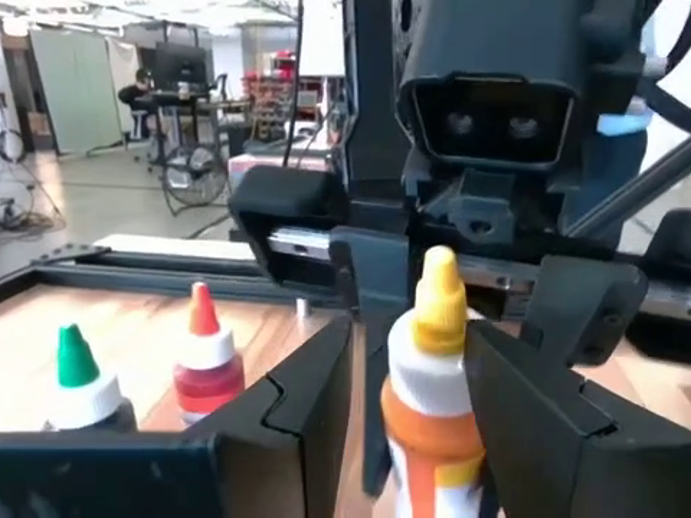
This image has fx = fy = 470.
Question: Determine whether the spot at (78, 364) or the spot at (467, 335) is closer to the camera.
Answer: The spot at (467, 335).

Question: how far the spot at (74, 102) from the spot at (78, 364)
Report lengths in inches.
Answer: About 227.0 inches.

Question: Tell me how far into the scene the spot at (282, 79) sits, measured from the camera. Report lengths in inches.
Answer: About 196.0 inches.

